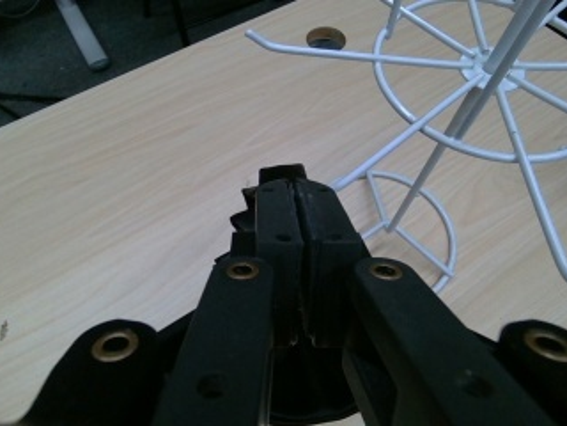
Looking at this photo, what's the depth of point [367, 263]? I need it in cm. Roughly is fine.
8 cm from the camera.

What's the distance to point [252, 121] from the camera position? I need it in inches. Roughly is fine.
16 in.

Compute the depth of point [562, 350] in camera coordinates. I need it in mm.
Its depth is about 62 mm.

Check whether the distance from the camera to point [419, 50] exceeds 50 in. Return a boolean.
False

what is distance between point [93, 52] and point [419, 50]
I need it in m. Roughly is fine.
About 1.18 m, straight-line.

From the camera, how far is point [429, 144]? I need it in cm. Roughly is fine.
Depth: 41 cm.

